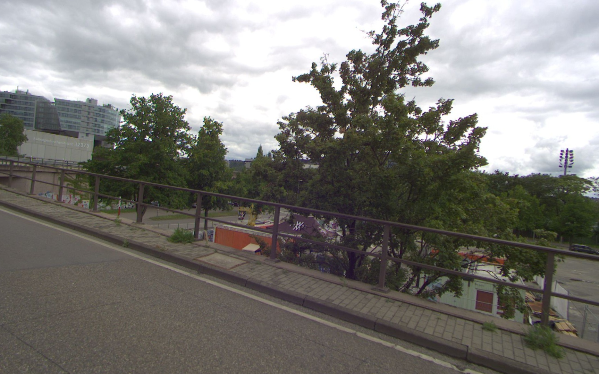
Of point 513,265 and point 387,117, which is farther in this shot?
point 513,265

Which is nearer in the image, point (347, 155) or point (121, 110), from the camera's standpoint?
point (347, 155)

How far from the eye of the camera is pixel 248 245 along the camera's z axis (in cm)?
2344

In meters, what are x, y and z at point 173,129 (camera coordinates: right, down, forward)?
(-11.70, -5.09, 31.37)

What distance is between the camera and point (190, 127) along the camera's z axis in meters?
33.1

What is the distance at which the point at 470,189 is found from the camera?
5.69 metres

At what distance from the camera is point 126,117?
31475 millimetres

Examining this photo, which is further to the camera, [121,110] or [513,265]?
[121,110]

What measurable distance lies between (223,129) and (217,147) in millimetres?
3372

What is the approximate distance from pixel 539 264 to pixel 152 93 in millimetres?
30386

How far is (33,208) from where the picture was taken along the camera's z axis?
9436mm

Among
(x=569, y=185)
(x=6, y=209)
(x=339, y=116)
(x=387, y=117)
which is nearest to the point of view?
(x=387, y=117)

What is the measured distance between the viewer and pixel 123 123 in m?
32.0

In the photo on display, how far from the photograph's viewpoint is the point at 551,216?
260 ft

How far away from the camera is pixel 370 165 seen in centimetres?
687

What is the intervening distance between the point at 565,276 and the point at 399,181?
4447cm

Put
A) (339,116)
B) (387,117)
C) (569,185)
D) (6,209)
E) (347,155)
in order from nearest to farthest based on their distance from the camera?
(387,117) < (347,155) < (339,116) < (6,209) < (569,185)

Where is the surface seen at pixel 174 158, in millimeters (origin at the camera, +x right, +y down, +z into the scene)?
(-12214, -2698, 33102)

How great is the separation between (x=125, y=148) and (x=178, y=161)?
16.3ft

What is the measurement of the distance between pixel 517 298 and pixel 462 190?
1507cm

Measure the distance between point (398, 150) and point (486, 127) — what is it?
134cm

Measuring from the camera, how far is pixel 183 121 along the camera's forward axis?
3322cm

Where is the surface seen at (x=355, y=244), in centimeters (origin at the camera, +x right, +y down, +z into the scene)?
(116, 114, 710)
